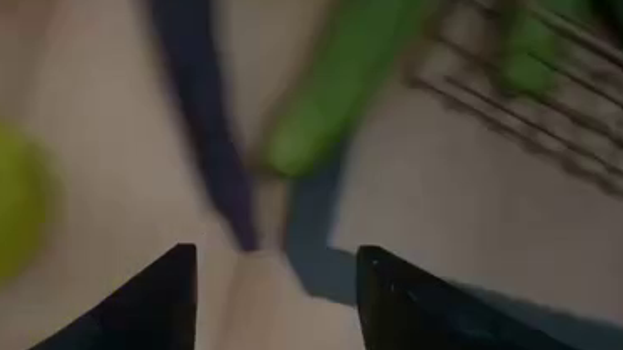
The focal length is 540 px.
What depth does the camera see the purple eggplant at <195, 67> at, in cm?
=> 23.7 centimetres
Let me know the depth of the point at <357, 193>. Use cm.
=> 28.0 centimetres
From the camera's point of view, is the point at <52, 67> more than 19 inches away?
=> No
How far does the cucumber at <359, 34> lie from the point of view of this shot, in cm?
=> 25.8 centimetres
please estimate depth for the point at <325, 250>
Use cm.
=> 27.1 centimetres
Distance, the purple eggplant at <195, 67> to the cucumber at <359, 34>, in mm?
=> 78 millimetres
